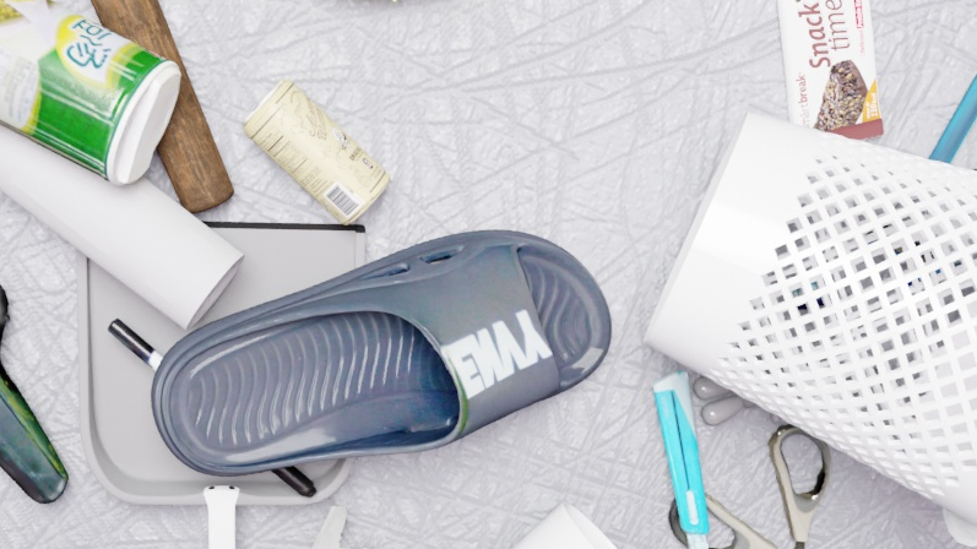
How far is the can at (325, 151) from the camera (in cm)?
61.8
